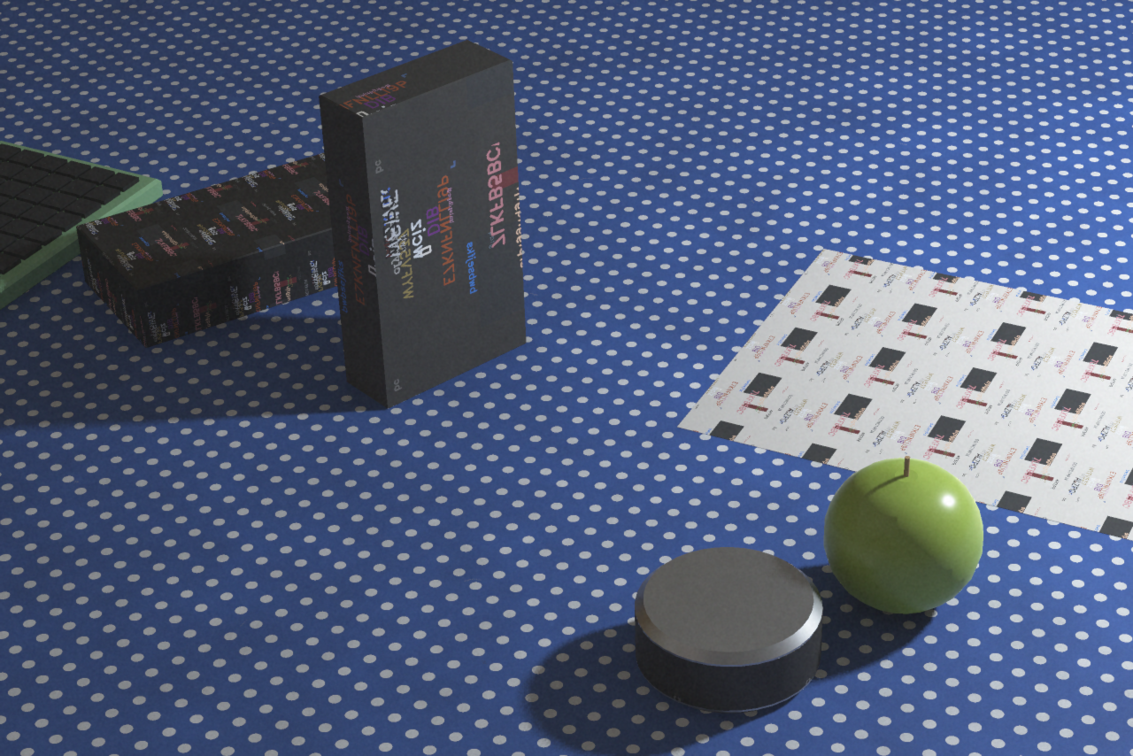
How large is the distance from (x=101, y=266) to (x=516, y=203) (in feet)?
0.845

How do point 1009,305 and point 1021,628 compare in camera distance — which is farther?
point 1009,305

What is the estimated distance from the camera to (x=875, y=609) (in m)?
1.097

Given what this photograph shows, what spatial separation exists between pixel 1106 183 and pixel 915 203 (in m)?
0.122

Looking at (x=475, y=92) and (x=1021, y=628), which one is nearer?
(x=1021, y=628)

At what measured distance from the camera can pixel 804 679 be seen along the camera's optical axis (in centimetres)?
104.1

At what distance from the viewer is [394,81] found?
1198 mm

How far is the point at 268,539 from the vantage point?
1160 millimetres

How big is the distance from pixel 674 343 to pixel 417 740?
1.157ft

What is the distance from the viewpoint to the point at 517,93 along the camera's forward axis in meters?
1.585

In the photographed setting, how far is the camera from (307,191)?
1389 mm

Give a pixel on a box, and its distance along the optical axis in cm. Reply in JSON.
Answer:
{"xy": [425, 219], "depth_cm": 121.9}

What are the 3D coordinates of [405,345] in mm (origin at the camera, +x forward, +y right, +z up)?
(1246, -86, 17)

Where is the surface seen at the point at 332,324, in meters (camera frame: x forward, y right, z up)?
(1.334, -0.134, 0.031)

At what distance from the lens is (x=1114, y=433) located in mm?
1214

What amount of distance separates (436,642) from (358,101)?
0.928 ft

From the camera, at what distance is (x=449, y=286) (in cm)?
125.0

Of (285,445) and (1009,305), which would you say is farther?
(1009,305)
